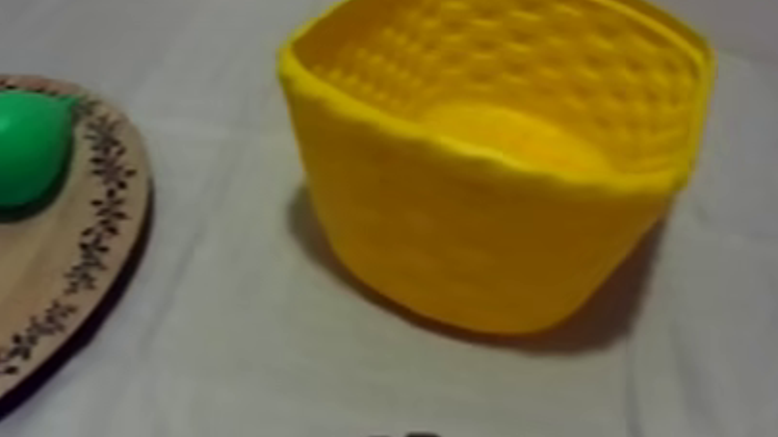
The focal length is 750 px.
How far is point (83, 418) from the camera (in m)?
0.284
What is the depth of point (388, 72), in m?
0.404
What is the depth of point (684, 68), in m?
0.373
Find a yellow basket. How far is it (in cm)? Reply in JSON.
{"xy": [497, 87], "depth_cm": 45.4}
